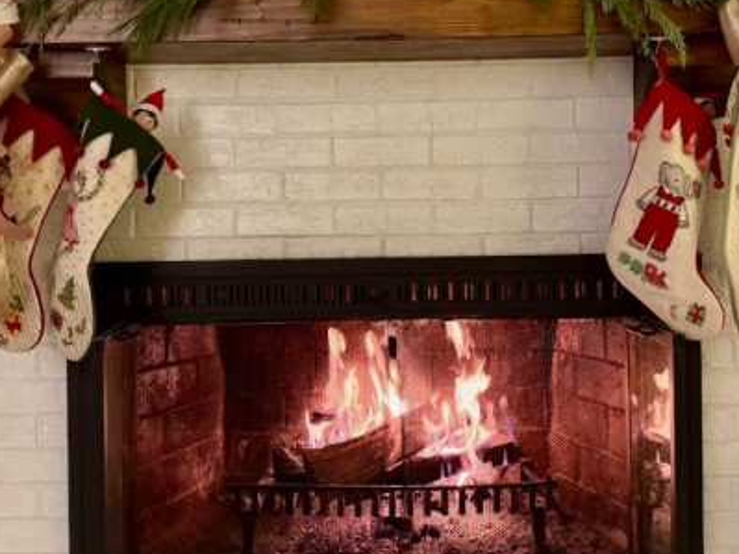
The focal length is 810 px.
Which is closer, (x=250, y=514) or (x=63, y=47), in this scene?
(x=63, y=47)

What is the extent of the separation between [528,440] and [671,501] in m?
0.39

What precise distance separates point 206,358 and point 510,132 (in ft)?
2.98

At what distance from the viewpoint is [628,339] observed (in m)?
1.91

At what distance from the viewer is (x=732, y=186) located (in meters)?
1.58

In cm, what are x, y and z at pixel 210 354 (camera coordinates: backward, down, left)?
(-199, 19, 39)

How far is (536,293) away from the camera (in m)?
1.85

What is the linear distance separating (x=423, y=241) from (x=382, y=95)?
354 mm

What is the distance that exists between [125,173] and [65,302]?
0.97 feet

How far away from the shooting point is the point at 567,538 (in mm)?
1980

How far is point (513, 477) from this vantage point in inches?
78.7

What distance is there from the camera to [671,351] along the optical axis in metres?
1.65

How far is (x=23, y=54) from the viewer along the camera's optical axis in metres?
1.63

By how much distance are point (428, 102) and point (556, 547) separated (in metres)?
1.12

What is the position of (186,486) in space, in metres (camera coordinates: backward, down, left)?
(-2.00, 0.51, 0.45)

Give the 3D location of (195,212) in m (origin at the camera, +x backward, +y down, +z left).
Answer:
(-1.90, -0.15, 0.41)

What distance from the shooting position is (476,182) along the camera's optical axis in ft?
6.14

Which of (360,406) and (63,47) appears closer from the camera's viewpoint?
(63,47)

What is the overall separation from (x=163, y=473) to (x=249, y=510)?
0.23 m

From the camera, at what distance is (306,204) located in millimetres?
1888
